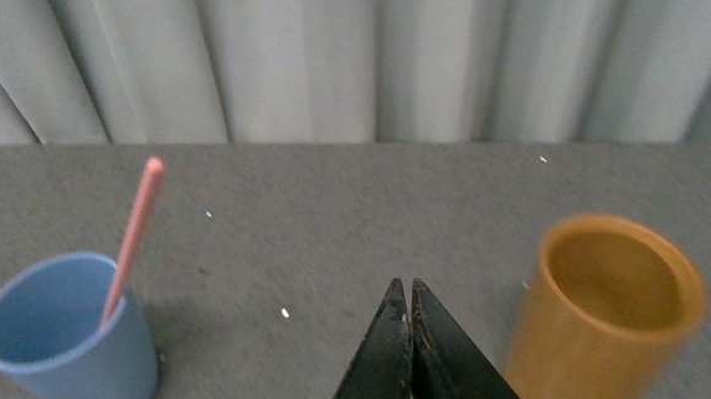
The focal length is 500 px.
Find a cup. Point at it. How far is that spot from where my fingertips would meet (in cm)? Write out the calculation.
Where the fingertips would meet: at (392, 291), depth: about 10.0 cm
Cup: at (49, 310), depth: about 30.8 cm
Forward = object depth - fingertip depth = 30.8 - 10.0 = 20.8 cm
Right of the fingertips: about -20.0 cm
Down from the fingertips: about 5.9 cm
Total distance = sqrt(forward^2 + right^2 + down^2) = sqrt(20.8^2 + (-20.0)^2 + 5.9^2) = 29.5 cm
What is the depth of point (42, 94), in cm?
54.1
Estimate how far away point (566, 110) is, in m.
0.55
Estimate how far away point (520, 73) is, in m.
0.56
